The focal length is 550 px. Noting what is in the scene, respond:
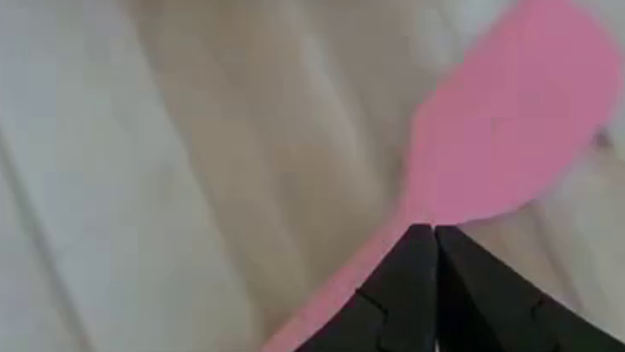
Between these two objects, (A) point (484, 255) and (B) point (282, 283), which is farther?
(B) point (282, 283)

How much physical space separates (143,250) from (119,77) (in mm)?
47

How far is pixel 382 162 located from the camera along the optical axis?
0.145m

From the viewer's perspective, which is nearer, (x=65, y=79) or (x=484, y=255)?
(x=484, y=255)

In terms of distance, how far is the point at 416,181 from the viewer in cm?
14.4

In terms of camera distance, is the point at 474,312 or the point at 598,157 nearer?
the point at 474,312

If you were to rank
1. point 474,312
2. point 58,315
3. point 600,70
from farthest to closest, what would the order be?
1. point 58,315
2. point 600,70
3. point 474,312

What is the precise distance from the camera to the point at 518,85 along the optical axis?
14.0 cm

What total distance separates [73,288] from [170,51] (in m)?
0.068

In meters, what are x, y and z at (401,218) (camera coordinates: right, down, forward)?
(0.024, 0.011, 0.145)

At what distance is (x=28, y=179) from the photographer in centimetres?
15.8

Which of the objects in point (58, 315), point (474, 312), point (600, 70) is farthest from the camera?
point (58, 315)

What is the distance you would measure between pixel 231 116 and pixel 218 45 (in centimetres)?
2.0

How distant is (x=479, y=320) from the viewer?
0.067 m

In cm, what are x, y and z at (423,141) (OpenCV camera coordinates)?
(3.0, -0.9, 14.4)

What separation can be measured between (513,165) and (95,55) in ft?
0.380

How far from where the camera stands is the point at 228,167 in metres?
0.151

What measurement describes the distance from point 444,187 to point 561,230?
1.30 inches

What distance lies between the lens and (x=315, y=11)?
14.7 centimetres

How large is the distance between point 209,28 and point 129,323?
8.2 centimetres

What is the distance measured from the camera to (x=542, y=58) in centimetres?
13.9

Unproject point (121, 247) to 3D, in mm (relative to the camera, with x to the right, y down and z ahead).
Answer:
(-50, 19, 155)

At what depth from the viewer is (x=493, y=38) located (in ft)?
0.461
